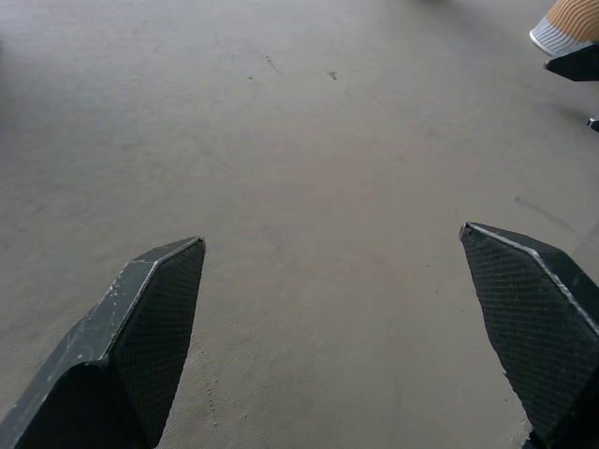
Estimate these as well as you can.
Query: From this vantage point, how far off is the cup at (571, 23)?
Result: 32.7 cm
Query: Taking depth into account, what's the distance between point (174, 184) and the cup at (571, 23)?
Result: 38.4 cm
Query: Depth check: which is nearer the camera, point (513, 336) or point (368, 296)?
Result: point (513, 336)
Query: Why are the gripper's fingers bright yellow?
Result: The gripper's fingers aren't bright yellow; they are black or dark grey.
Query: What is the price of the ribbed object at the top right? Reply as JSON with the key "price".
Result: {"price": "can't tell from the photo"}
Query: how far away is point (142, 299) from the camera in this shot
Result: 6.6 cm
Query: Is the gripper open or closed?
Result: The gripper is open.
